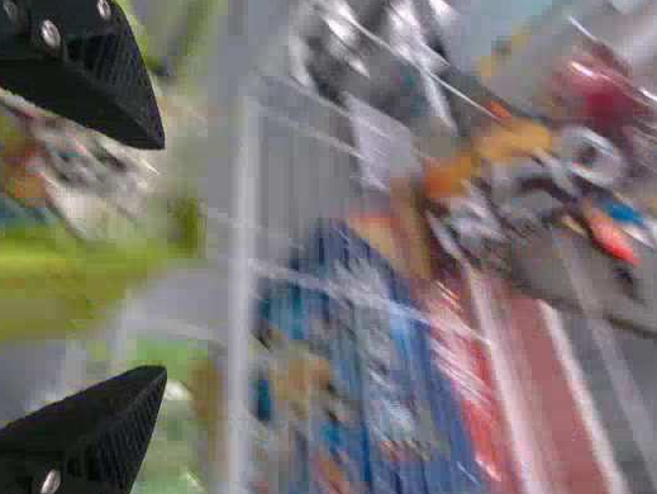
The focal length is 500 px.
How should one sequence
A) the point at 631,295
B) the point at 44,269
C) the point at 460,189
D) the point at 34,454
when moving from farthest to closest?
the point at 631,295
the point at 460,189
the point at 44,269
the point at 34,454

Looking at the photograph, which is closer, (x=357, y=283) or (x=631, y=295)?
(x=357, y=283)

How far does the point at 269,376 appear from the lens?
467 mm

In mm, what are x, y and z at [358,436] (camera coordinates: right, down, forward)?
(25, 153, 398)

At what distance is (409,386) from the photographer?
0.410 m

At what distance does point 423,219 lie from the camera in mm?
442

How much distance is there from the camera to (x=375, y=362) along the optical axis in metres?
0.419

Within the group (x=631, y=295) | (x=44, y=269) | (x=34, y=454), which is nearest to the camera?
(x=34, y=454)

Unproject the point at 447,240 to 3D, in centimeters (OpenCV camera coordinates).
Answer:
(10.1, -0.6, 41.8)

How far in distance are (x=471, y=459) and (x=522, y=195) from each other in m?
0.215

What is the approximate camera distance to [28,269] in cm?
31.5

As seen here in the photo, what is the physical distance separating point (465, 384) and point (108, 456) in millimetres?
339

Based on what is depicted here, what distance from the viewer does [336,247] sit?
47.0 cm

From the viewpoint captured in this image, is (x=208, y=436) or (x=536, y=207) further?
(x=208, y=436)

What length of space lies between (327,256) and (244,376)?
0.201 metres

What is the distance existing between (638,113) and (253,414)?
1.353 feet

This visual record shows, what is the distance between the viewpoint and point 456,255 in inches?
16.32

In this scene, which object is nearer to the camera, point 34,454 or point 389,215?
point 34,454

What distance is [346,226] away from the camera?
48.5 centimetres

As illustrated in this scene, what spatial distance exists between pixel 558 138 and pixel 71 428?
38.2cm

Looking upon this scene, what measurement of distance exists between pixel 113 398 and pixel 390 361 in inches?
11.82

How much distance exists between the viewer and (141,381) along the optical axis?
0.160 m

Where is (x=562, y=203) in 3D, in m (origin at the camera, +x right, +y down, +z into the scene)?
(0.181, -0.034, 0.376)
